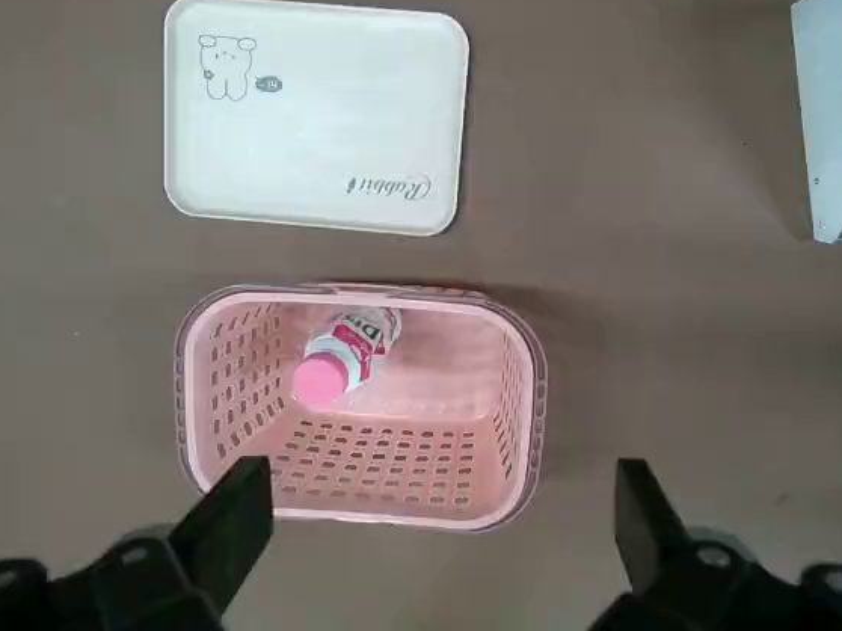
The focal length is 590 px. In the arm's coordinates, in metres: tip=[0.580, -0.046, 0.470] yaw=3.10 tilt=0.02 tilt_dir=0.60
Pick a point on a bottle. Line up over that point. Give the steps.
Bottle: pixel (343, 352)
Going straight down, the gripper lands at: (484, 263)
Error right in the picture ≈ -0.107 m
Error up in the picture ≈ -0.049 m
Picture right, in the arm's axes = (cos(yaw), sin(yaw)) = (cos(3.10), sin(3.10)) = (-0.999, 0.042)
Picture up, in the arm's axes = (-sin(yaw), cos(yaw)) = (-0.042, -0.999)
Move = error right × picture right + error up × picture up = -0.107 × (-0.999, 0.042) + (-0.049) × (-0.042, -0.999) = (0.109, 0.044) m
New position = tip + move = (0.580, -0.046) + (0.109, 0.044) = (0.689, -0.002) m
Length of the move = √(0.109² + 0.044²) = 0.118 m
Lined up before moving (within 0.02 m)? 0.118 ≥ 0.02, so no
